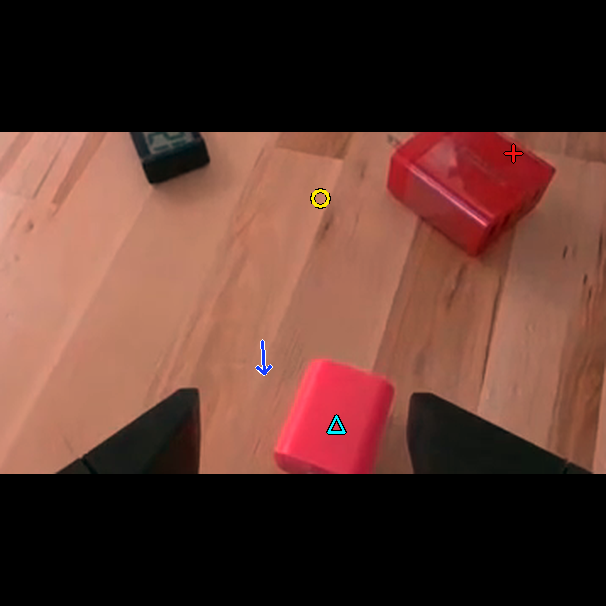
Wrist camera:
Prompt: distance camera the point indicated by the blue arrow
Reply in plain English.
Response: Close to 236 millimetres.

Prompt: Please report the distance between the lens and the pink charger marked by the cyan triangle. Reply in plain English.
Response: It's roughly 189 millimetres from the lens.

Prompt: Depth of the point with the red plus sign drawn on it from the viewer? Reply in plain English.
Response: About 255 millimetres from the camera.

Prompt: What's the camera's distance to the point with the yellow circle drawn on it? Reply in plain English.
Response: About 281 millimetres.

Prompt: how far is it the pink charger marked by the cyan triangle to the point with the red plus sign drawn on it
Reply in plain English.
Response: ~150 millimetres

